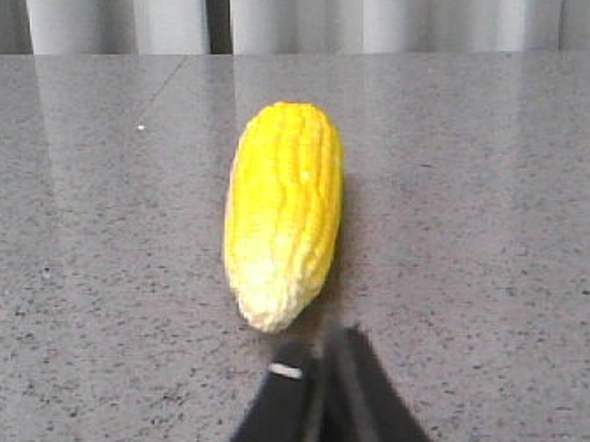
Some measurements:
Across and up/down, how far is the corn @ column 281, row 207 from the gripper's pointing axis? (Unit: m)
left by 0.016 m, then down by 0.061 m

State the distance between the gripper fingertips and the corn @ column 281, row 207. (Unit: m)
approx 0.216 m

